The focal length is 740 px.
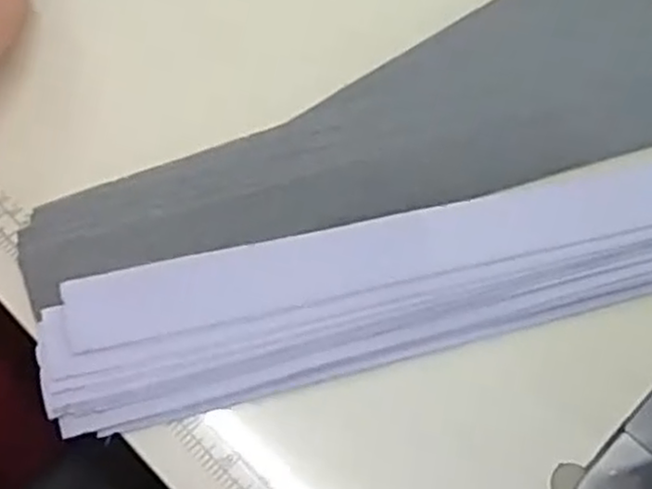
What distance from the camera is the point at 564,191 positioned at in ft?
1.326

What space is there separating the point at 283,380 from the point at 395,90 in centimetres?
16.6

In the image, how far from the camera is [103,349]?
1.133ft

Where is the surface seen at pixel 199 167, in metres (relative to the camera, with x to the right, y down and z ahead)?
(-0.064, -0.038, 0.371)

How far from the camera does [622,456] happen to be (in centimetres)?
35.4

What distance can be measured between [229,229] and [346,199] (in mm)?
63

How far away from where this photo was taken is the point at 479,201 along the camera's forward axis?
0.401 meters

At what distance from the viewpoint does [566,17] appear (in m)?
0.434

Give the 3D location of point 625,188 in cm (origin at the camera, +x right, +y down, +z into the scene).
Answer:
(15.4, -2.7, 40.5)

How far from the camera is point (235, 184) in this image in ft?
1.218

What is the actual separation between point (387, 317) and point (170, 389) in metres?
0.111

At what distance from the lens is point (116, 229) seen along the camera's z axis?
36.1 cm

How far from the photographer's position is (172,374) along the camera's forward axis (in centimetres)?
34.8

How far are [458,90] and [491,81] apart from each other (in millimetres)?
18

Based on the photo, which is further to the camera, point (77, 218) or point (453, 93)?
point (453, 93)

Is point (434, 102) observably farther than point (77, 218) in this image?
Yes

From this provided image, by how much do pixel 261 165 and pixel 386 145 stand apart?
68 mm

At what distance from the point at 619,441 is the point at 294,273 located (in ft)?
0.570

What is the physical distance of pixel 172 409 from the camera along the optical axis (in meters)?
0.347

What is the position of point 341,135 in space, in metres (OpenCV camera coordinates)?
(0.007, -0.056, 0.393)
